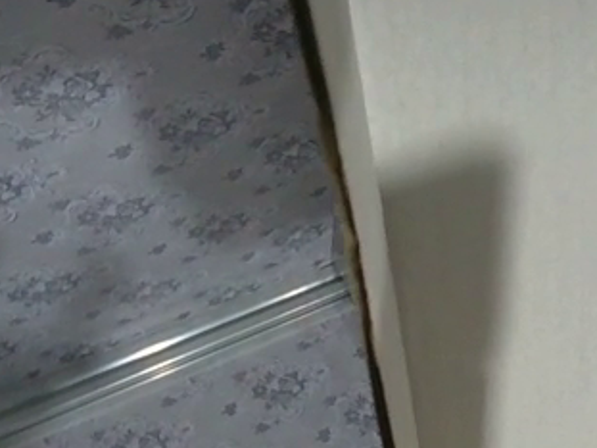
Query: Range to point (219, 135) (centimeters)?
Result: 50.8 cm
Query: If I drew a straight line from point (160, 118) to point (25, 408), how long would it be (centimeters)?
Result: 32.2 cm
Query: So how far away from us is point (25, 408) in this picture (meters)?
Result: 0.661 m
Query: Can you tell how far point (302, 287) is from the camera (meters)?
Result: 0.715 m
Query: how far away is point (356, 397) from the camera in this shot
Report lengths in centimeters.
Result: 67.9 cm
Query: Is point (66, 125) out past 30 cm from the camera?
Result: yes
